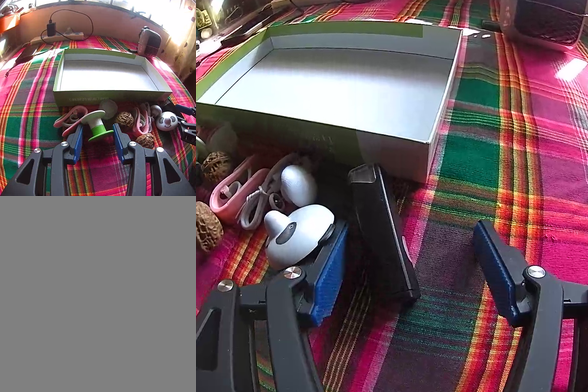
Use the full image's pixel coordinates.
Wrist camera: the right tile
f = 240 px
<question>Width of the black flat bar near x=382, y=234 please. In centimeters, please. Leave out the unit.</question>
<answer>1.6</answer>
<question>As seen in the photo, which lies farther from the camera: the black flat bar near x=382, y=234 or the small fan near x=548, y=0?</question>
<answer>small fan</answer>
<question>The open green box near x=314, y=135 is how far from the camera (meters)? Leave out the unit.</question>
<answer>0.132</answer>
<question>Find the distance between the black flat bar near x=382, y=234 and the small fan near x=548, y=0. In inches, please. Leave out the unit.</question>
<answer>11.7</answer>
